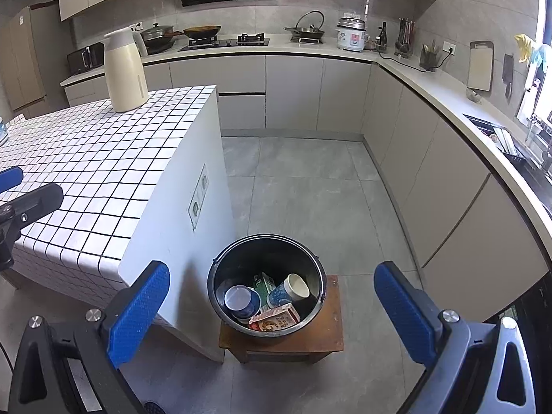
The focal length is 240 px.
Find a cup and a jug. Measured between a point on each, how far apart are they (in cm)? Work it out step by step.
Cup: pixel (294, 290), depth ≈ 50.1 cm
Jug: pixel (124, 48), depth ≈ 51.3 cm
Difference in the image plane ≈ 78.2 cm
Depth difference = 51.3 − 50.1 = 1.2 cm
Straight-line distance = √(difference in the image plane² + depth difference²) = √(78.2² + 1.2²) = 78.2 cm
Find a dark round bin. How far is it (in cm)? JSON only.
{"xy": [278, 256], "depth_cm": 57.6}
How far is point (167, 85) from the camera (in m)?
1.73
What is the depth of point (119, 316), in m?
0.06
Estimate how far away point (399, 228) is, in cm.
138.5
